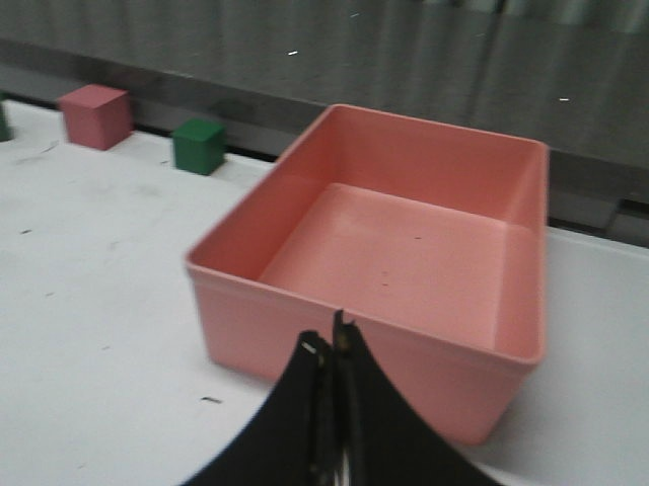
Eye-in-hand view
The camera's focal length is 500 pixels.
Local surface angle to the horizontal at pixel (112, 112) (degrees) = 88 deg
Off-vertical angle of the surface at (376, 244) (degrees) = 89 deg
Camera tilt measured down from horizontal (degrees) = 38 deg
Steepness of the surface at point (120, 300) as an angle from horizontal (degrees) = 0 deg
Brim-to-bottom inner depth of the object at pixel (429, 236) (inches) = 4 inches
